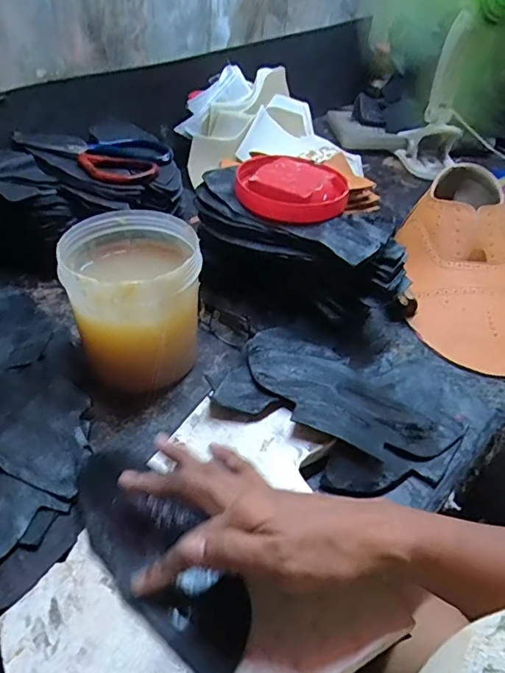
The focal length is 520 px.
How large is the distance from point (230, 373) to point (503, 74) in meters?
0.762

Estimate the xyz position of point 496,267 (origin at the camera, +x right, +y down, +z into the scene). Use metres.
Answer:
(0.286, -0.081, 0.612)

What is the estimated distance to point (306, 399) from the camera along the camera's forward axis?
44.6 cm

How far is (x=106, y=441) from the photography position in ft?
1.450

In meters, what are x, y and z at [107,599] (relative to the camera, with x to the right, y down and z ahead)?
(-0.091, 0.165, 0.328)

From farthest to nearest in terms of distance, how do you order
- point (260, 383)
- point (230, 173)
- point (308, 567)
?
point (230, 173) → point (260, 383) → point (308, 567)

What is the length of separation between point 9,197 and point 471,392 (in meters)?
0.517

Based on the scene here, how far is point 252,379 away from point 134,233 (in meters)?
0.181

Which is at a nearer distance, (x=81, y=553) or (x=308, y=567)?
(x=308, y=567)

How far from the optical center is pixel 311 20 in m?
0.952

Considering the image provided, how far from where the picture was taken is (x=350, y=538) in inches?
11.83

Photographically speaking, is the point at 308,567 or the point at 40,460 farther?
the point at 40,460

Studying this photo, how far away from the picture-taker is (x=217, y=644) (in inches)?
12.07

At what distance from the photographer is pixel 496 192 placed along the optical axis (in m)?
0.696

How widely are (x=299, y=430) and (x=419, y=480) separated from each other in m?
0.106

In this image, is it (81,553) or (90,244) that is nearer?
(81,553)

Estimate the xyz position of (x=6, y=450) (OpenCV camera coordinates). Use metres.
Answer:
(-0.196, 0.091, 0.416)

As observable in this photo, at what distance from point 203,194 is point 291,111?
401 mm

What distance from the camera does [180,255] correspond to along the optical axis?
1.639 feet

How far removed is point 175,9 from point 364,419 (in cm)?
67.3

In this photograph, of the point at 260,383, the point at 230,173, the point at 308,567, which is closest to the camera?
the point at 308,567

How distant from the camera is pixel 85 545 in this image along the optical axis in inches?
13.93

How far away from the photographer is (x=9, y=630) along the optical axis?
0.313m
